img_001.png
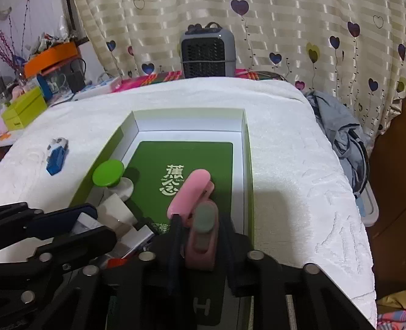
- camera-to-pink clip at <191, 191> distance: 14.1 cm
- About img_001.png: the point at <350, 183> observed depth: 36.4 cm
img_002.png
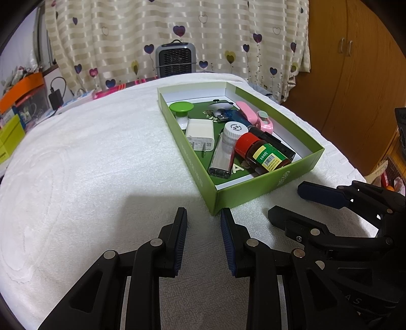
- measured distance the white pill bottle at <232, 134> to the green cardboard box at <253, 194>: 6.7 cm
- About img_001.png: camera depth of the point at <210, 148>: 21.6 cm
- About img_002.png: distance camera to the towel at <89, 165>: 16.7 cm
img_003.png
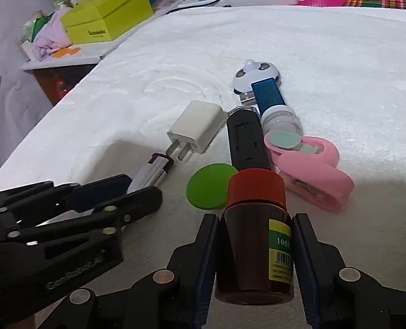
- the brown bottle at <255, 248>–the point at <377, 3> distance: 48.6 cm
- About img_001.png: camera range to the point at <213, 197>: 16.7 cm
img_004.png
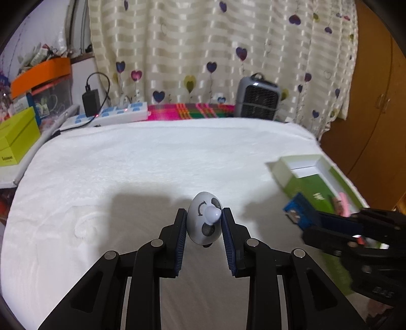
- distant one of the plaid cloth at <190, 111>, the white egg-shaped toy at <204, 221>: The plaid cloth
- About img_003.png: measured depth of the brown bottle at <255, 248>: 9.6 cm
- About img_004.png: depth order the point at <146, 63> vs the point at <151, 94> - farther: The point at <151, 94>
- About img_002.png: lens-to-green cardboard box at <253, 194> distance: 13.1 cm
